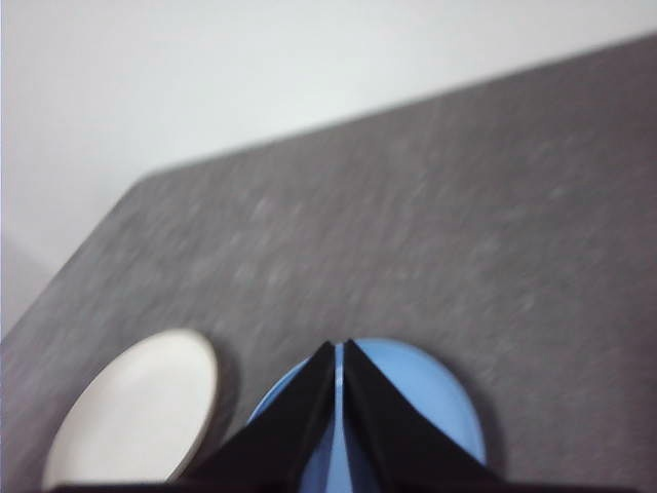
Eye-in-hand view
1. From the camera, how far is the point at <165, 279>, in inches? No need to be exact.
26 in
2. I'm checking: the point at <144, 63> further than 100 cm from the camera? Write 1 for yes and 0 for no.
0
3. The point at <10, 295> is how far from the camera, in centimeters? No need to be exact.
133 cm
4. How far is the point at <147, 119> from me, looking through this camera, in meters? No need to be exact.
0.91 m
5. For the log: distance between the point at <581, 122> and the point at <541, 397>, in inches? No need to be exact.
13 in
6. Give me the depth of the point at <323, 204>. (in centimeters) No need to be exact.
63 cm
